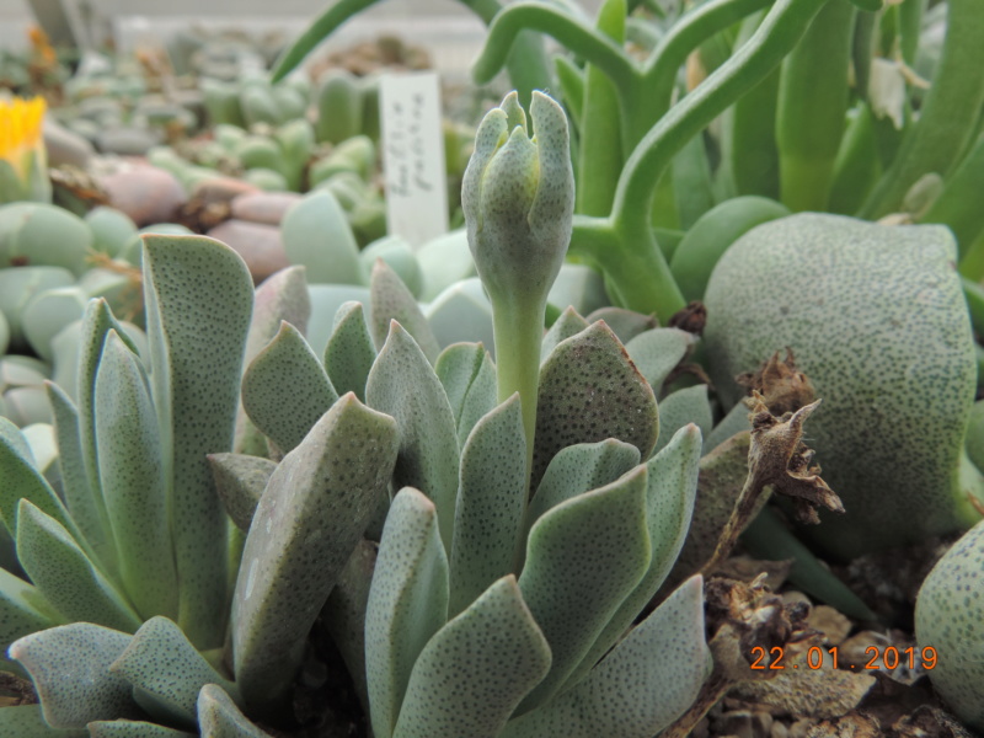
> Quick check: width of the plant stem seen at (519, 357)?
4 mm
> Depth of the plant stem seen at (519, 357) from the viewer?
131 mm
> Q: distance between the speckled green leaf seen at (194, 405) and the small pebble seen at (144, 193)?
178 mm
